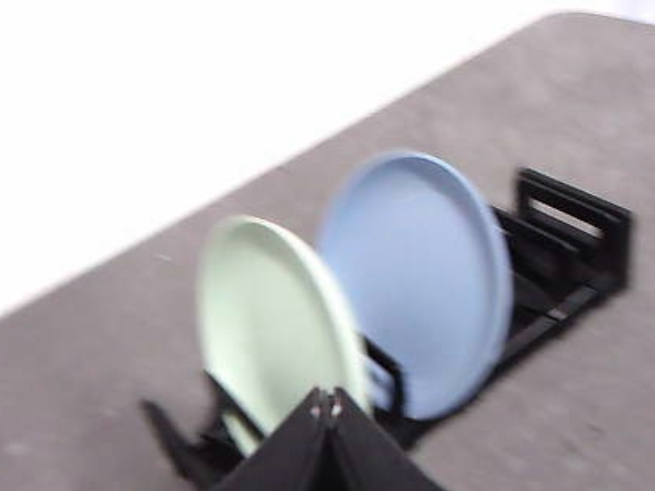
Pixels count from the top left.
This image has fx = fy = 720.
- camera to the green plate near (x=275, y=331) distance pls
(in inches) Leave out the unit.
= 20.8
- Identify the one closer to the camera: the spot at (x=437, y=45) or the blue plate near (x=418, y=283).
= blue plate near (x=418, y=283)
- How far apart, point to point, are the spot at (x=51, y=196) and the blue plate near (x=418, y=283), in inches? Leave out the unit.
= 16.6
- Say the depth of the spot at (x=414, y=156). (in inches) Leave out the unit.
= 21.1
